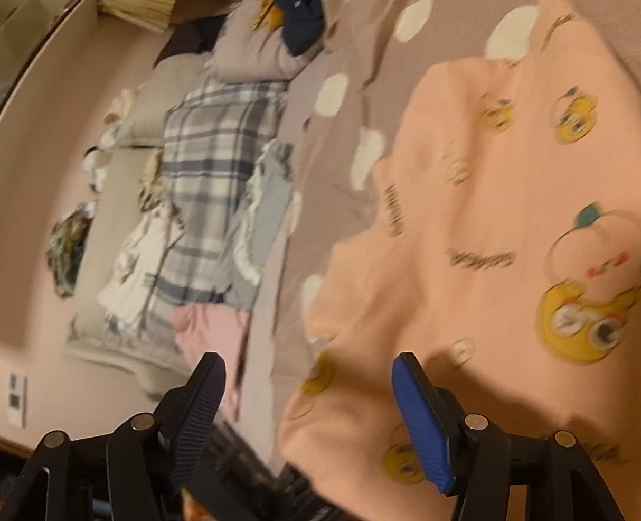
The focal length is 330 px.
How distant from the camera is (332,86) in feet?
1.37

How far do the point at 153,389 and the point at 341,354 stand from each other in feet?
2.46

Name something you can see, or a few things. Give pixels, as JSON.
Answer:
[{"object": "garment", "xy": [523, 240]}]

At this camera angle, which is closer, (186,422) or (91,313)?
(186,422)

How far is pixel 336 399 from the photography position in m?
0.13

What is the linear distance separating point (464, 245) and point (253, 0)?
91.0 centimetres

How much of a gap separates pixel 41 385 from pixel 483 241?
1.40m

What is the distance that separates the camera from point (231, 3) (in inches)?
42.72

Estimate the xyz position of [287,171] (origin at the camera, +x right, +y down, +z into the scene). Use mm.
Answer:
(-54, -148, 529)

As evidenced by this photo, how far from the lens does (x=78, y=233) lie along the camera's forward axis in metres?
0.82

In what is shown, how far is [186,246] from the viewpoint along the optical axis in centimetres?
62.5

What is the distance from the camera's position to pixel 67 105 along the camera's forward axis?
97.7cm

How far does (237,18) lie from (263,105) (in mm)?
300

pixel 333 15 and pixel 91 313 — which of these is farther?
pixel 91 313

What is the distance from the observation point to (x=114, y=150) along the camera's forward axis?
38.04 inches

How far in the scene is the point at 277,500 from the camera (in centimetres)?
16.4

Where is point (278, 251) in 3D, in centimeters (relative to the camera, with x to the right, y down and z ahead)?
(-6.1, -1.4, 47.7)

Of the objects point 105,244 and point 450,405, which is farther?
point 105,244
